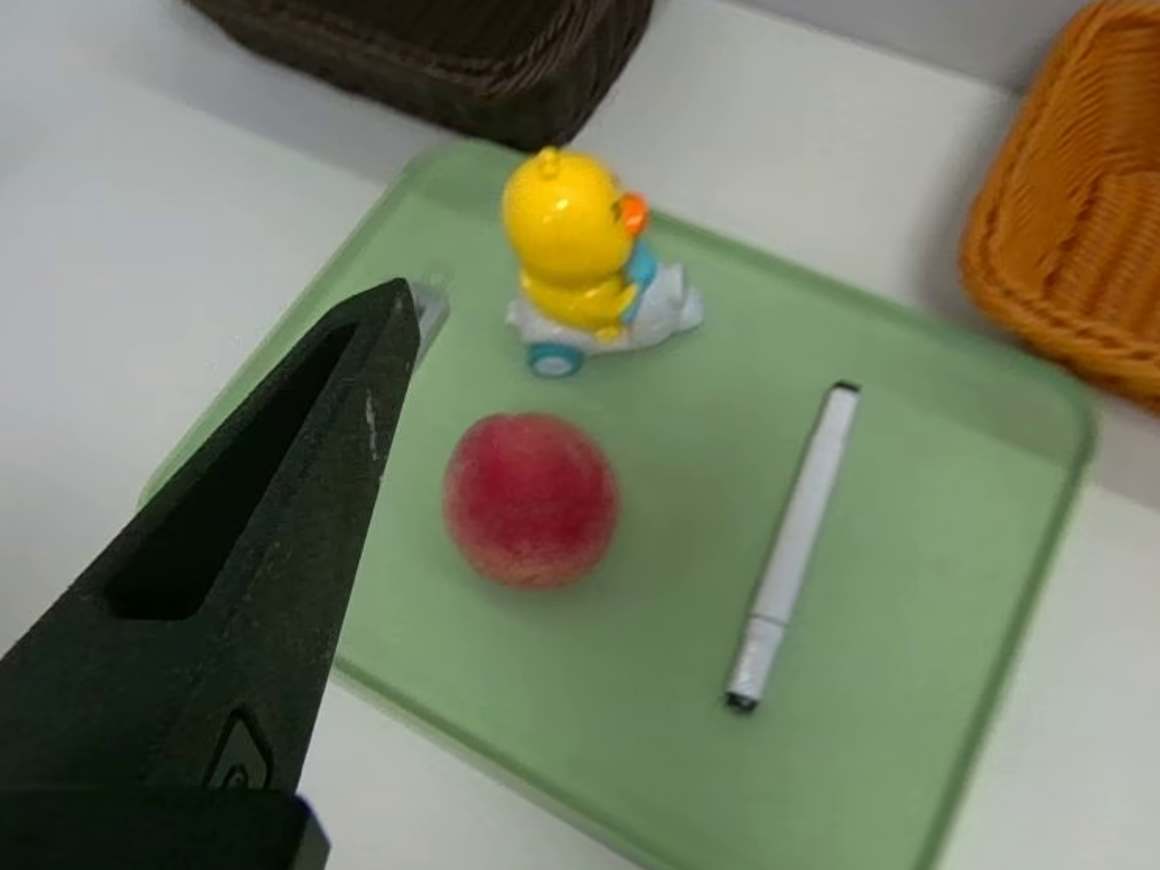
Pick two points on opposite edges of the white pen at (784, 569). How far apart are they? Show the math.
Actual size ≈ 15.2 cm
Edge pixels: (737, 712), (847, 383)
Size in pixels = √((847 − 737)² + (712 − 383)²) = 347 px
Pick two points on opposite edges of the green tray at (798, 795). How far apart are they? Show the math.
Actual size ≈ 27.2 cm
Edge pixels: (505, 775), (716, 236)
Size in pixels = √((716 − 505)² + (775 − 236)²) = 579 px
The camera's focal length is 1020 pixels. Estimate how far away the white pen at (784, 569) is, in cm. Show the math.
Distance from the camera = focal length × actual size ÷ size in pixels = 1020 × 15.2 ÷ 347 = 44.7 cm
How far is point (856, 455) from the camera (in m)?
0.465
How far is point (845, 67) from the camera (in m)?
0.591
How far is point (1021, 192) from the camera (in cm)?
44.2
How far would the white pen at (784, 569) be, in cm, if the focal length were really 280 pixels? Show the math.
Distance from the camera = focal length × actual size ÷ size in pixels = 280 × 15.2 ÷ 347 = 12.3 cm
